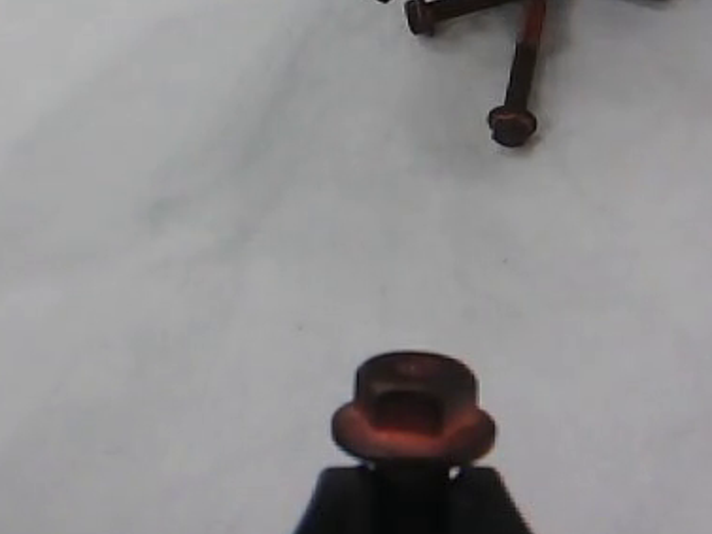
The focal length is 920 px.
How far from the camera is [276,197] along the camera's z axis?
0.387 m

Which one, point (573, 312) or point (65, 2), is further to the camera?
point (65, 2)

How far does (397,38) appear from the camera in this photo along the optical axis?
394mm

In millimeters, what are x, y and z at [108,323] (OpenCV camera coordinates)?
(-104, 24, 396)

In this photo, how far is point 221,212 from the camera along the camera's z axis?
39.5 centimetres

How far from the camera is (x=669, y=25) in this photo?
351mm

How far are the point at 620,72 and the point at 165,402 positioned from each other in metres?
0.220

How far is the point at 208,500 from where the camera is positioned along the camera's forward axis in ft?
1.138

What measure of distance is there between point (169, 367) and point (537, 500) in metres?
0.158

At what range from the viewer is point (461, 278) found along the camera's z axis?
34.3cm

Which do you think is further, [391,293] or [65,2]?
[65,2]

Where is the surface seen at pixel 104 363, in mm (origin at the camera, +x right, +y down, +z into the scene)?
(-103, 40, 388)

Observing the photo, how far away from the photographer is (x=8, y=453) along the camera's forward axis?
1.270 ft

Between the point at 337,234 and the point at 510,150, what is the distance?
0.077 m

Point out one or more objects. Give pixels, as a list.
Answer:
- upright copper bolt [414, 410]

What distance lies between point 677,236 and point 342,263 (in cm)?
12.7

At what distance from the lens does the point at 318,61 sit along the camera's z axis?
0.403 meters
